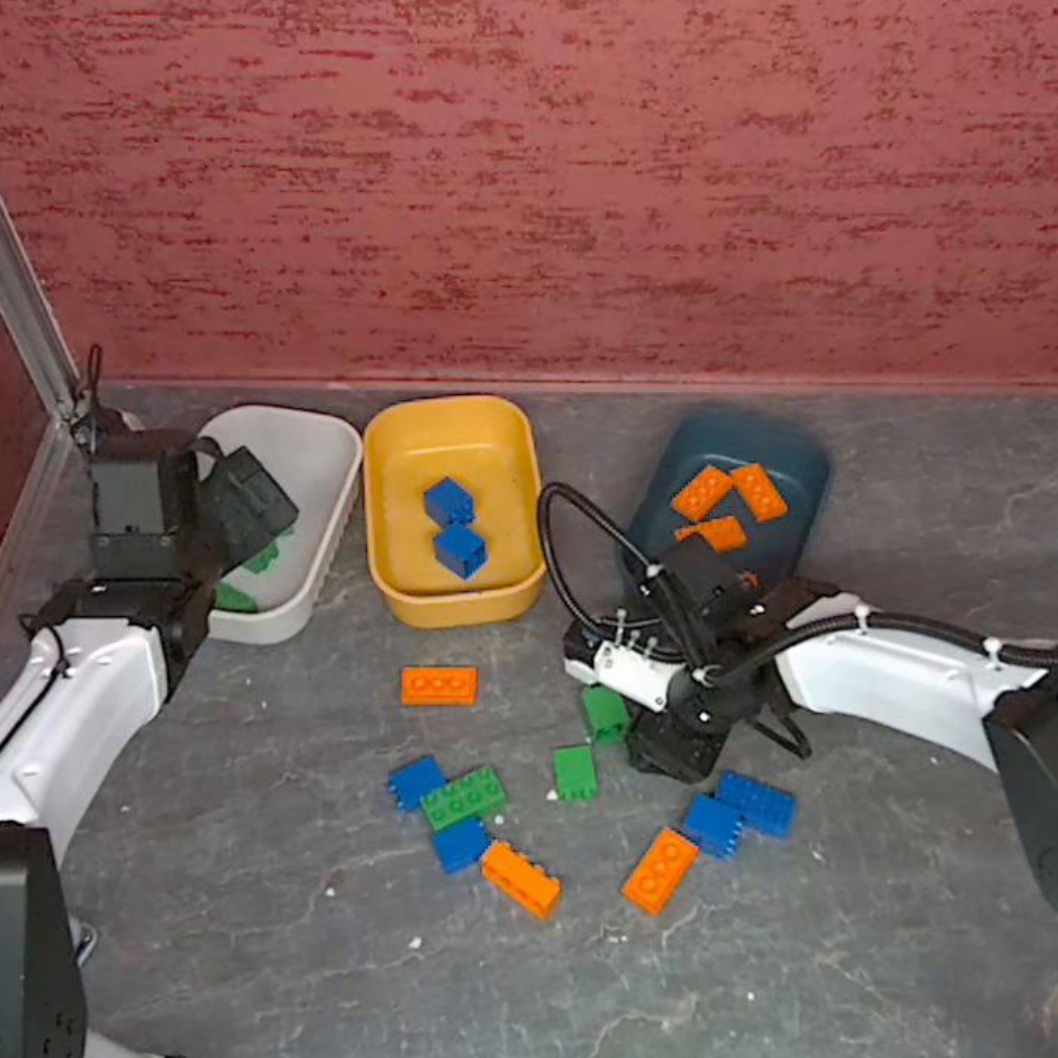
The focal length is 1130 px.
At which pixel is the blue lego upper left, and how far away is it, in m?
(449, 502), 1.117 m
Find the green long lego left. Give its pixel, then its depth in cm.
(475, 796), 92.2 cm
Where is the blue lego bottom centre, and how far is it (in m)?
(461, 550), 1.072 m
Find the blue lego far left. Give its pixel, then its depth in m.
(421, 777), 0.947 m
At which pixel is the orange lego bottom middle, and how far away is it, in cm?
(652, 885), 88.8 cm
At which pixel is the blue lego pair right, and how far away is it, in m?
(714, 822), 0.909 m
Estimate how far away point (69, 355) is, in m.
1.244
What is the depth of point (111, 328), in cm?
122.0
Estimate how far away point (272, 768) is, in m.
0.955
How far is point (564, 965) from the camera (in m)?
0.853
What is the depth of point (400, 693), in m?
0.985
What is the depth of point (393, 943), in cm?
86.5
